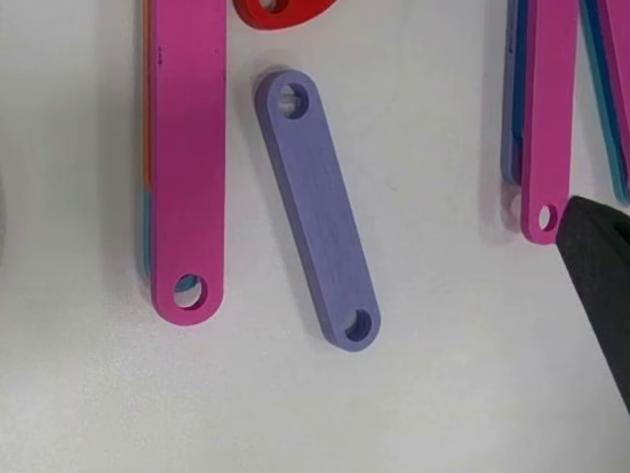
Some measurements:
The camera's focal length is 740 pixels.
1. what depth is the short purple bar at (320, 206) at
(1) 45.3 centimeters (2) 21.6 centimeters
2
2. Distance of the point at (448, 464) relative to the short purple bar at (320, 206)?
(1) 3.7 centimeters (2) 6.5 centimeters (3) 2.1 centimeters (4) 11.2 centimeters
4
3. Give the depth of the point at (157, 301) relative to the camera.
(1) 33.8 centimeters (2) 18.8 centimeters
2
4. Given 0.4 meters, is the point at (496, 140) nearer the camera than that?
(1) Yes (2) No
1
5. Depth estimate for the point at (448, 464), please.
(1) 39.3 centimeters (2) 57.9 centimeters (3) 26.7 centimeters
3
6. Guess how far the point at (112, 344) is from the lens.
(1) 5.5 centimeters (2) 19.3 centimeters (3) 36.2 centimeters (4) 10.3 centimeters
2
